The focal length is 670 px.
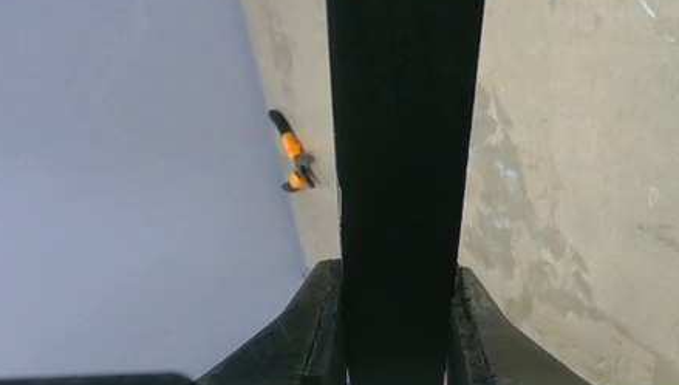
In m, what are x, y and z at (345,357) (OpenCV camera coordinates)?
(0.001, 0.029, 0.120)

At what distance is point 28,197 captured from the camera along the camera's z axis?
83.1 centimetres

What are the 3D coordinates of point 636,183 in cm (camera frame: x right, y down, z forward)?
(11.7, -0.4, 25.4)

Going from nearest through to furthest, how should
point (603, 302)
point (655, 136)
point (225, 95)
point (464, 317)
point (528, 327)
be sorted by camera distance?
point (464, 317) < point (655, 136) < point (603, 302) < point (528, 327) < point (225, 95)

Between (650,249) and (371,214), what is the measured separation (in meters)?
0.192

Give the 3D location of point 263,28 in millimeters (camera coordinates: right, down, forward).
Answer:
(-85, -187, 771)

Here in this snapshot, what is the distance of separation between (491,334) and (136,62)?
31.49 inches

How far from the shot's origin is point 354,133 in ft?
0.330

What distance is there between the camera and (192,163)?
88.0cm

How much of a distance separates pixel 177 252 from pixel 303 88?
0.331 meters

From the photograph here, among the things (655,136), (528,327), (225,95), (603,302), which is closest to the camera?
(655,136)

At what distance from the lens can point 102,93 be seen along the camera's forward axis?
82.9 cm

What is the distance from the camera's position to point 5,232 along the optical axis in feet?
2.731

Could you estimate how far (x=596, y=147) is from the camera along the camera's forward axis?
27.2cm

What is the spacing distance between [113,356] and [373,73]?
890 mm

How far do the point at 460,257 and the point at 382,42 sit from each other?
1.184ft

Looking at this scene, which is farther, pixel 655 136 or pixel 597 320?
pixel 597 320

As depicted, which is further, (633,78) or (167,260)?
(167,260)

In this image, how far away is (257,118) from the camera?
892 millimetres

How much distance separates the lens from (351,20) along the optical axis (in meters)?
0.089

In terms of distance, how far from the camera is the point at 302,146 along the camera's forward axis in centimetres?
75.7

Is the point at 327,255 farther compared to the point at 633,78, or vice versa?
the point at 327,255
